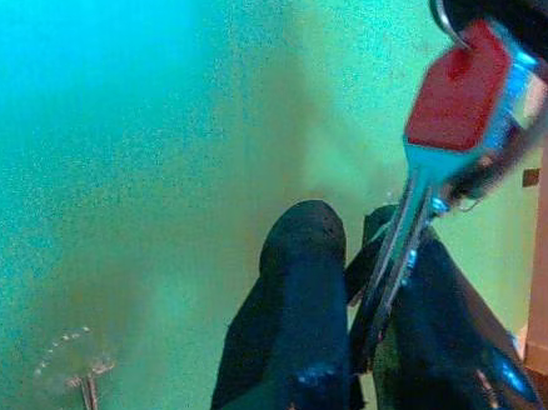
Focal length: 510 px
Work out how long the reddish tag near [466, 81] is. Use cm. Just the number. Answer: 1.9
